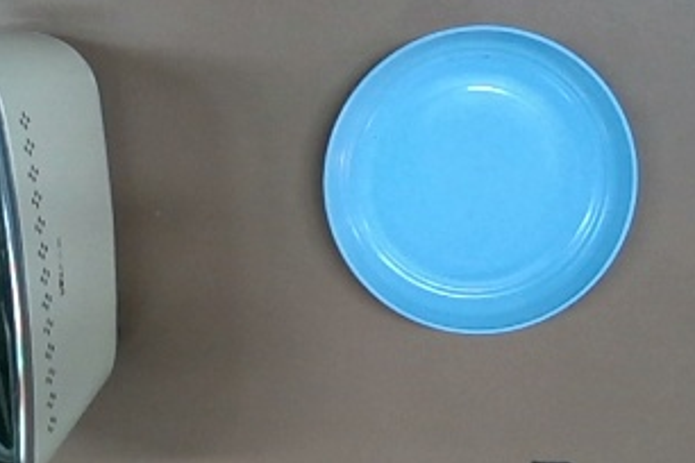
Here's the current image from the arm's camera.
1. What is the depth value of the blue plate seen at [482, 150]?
~57.3 cm
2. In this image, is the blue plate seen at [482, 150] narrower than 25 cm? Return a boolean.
true
